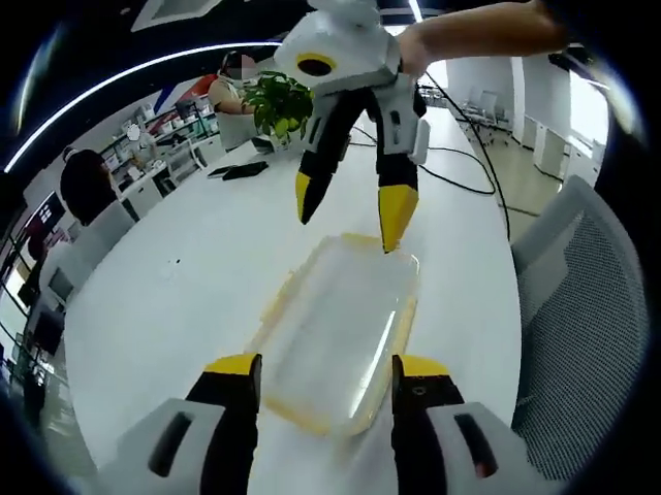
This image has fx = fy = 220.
Q: So how far is the potted plant at pixel column 279, row 103 from the white table at pixel column 165, row 309 (centimetres)? Round it.
A: 64 cm
Q: Which sits closer to the camera, the surface at column 504, row 182 or the white table at pixel column 165, row 309, in this frame?
A: the white table at pixel column 165, row 309
Q: What distance is the surface at column 350, row 366 from the camera at (centimetres)? Round it.
A: 19 cm
Q: how far apart the surface at column 504, row 182 and the surface at column 191, row 334
Answer in centimetres. Round it.
A: 283 cm
Q: Give the range difference of the surface at column 362, row 231 relative to the surface at column 191, row 334. Answer in centimetres. Round it.
A: 9 cm
Q: Give the depth of the surface at column 489, row 291 relative to the camera. Answer in centimetres. Round it.
A: 22 cm
Q: Please report the distance between the lens and the surface at column 412, row 322. Answer in centimetres. Round it.
A: 22 cm
